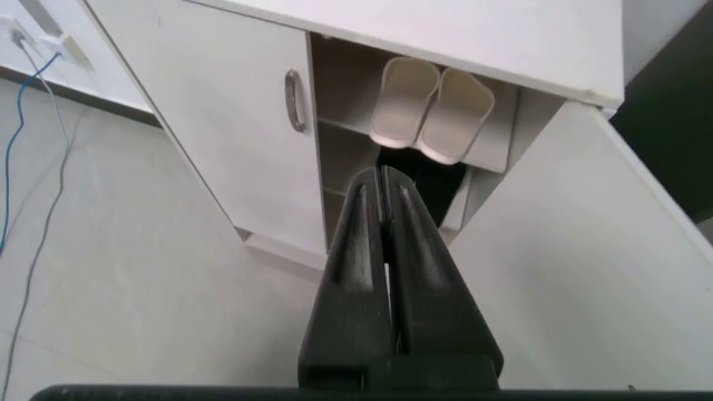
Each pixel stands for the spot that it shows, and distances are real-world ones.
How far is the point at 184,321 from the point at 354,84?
84.2cm

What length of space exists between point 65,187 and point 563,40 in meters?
1.403

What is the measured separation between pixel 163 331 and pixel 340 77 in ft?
2.891

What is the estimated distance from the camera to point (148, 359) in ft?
3.280

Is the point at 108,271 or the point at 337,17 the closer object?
the point at 337,17

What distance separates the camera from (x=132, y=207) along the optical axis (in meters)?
1.132

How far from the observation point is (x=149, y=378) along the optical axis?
0.954 meters

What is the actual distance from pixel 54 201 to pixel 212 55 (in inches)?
43.65

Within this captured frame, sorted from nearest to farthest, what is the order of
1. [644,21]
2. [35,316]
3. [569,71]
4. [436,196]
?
[569,71]
[644,21]
[436,196]
[35,316]

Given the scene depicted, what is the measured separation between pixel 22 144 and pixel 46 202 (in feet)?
0.833

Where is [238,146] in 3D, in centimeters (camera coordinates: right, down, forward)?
(-18.0, -8.0, 56.3)

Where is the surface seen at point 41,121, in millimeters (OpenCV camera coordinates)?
(-1088, -263, 1254)

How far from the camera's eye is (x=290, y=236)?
874 mm

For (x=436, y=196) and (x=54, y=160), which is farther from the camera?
(x=54, y=160)

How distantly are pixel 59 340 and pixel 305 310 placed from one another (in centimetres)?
70.4

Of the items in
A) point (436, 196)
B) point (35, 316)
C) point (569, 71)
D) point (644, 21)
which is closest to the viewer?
point (569, 71)

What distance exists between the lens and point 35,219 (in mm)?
1132

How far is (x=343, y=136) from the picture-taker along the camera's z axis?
0.823 m

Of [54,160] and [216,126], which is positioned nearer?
[216,126]

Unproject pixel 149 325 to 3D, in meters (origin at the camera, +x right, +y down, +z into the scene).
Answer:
(-0.583, 0.363, 1.026)

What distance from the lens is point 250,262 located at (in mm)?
1067

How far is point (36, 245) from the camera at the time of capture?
110.8cm

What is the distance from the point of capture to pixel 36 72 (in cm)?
121.6
